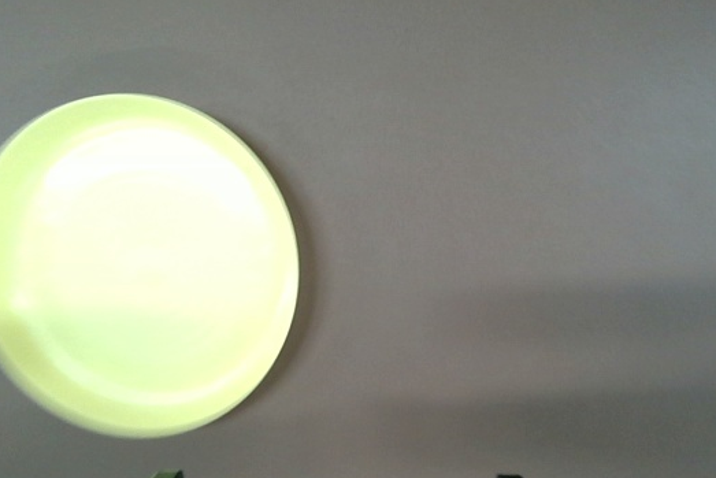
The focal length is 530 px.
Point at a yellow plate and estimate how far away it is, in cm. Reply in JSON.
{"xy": [129, 255], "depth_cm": 30.0}
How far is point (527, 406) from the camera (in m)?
0.30
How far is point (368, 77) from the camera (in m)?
0.28
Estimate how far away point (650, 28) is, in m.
0.27
